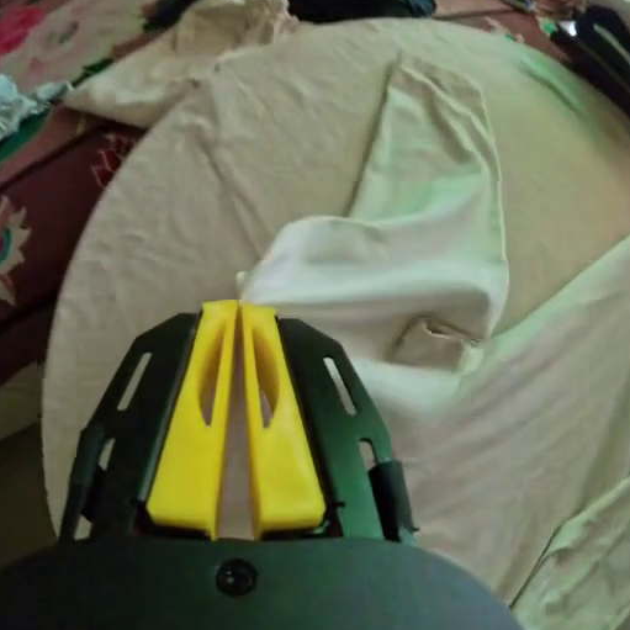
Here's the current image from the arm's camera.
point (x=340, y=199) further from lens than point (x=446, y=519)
yes

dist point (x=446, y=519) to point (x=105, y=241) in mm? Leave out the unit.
336

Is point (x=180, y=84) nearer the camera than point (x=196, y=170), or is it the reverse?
point (x=196, y=170)

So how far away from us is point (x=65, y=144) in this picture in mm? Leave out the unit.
332

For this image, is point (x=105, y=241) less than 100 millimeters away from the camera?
no

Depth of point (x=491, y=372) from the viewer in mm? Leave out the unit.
239

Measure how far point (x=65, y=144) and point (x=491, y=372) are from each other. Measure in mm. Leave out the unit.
520

